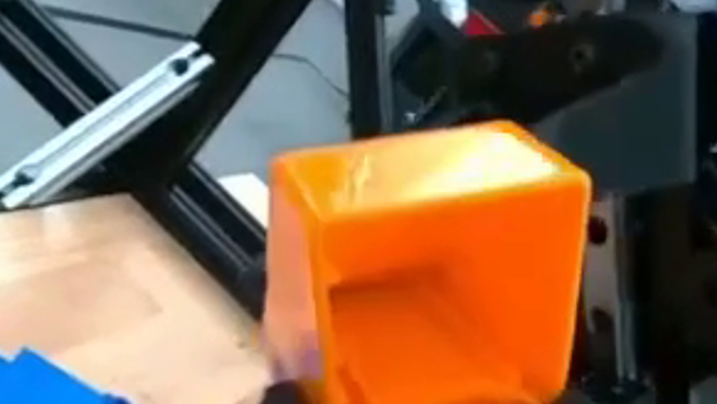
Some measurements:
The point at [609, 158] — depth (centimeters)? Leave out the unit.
13.8
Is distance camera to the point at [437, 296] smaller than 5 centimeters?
No.
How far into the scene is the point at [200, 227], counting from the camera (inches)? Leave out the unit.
20.6
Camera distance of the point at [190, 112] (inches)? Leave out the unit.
20.2
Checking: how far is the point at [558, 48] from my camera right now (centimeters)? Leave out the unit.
15.6
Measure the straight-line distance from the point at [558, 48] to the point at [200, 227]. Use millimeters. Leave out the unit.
396
